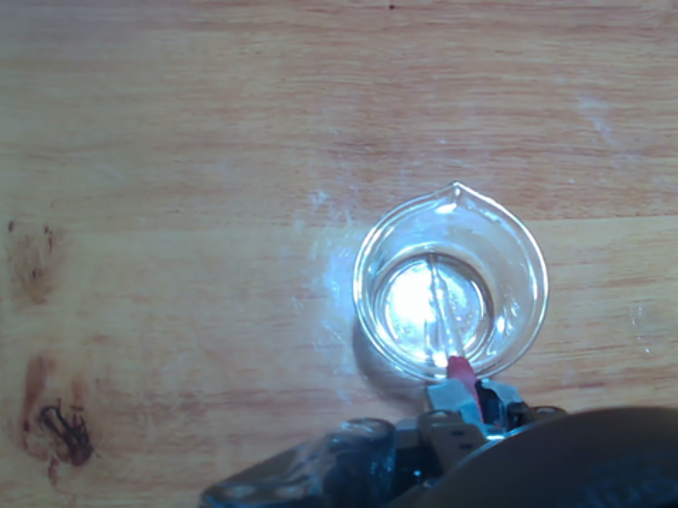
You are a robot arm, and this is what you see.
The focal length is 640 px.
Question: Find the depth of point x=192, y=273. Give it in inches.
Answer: Roughly 13.0 in.

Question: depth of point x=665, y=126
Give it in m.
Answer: Estimated at 0.330 m.

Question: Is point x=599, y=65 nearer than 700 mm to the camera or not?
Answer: yes

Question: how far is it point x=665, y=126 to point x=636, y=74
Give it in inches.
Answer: 1.3 in

